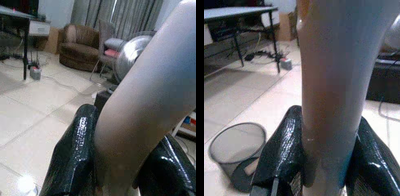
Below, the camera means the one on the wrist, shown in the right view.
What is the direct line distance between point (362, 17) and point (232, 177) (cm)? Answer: 87.3 cm
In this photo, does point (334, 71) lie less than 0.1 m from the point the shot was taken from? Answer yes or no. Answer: yes
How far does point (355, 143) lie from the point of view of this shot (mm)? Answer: 62 mm
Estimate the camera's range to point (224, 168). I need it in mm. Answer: 713 mm
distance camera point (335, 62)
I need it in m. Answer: 0.050 m
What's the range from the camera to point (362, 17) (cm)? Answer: 4.3 cm
